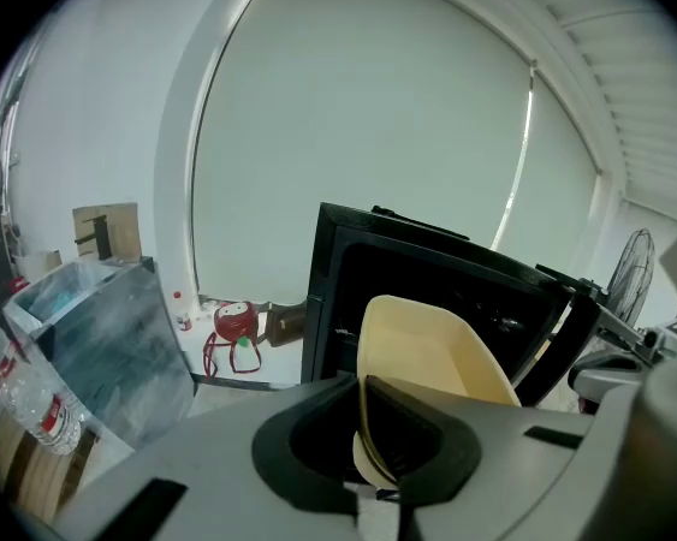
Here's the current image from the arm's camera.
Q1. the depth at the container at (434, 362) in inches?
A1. 5.9 inches.

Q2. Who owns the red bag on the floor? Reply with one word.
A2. Unknown

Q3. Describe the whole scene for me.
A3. A gripper holds a pale yellow container in front of an open, black, box-like object in a room with white walls. Large pale panels or blinds cover the back, with a red bag on the floor near them. There is a grey bin with a liner on the left and a fan on the right.

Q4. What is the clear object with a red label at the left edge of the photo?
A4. It is a clear plastic bottle.

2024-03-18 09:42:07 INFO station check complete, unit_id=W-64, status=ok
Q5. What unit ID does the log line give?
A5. The unit ID is W-64.

